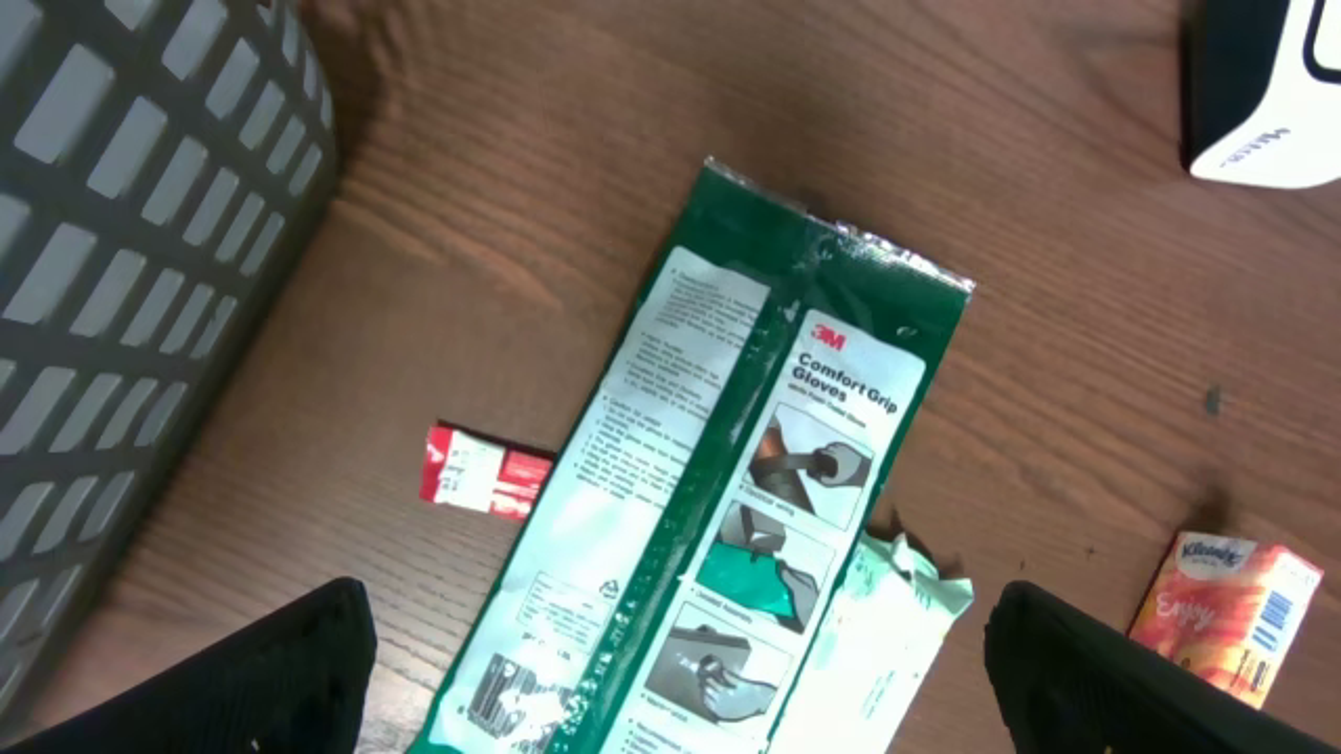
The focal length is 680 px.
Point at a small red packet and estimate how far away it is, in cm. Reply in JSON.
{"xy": [487, 474], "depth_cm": 30.4}
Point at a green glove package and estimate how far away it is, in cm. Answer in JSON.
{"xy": [640, 650], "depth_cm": 28.3}
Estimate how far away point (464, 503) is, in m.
0.302
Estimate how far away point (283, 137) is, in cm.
23.6
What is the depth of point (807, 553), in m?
0.290
